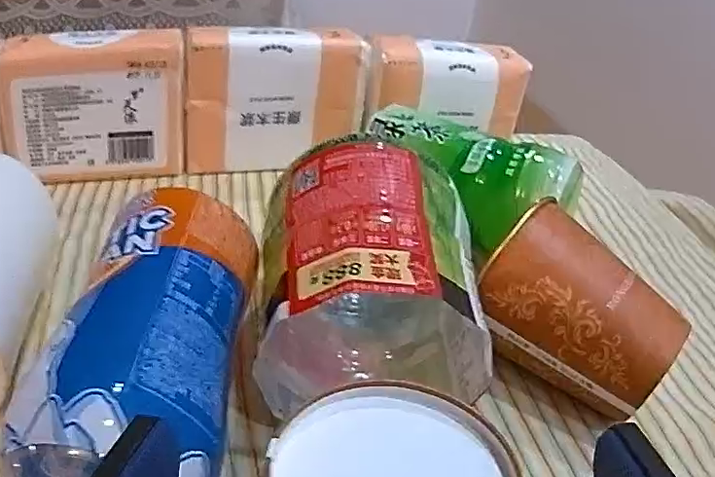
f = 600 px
[request] Report x, y, z in m for the orange paper cup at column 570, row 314, relative to the camera, with axes x right, y up, z backward.
[reply] (0.073, -0.024, -0.231)
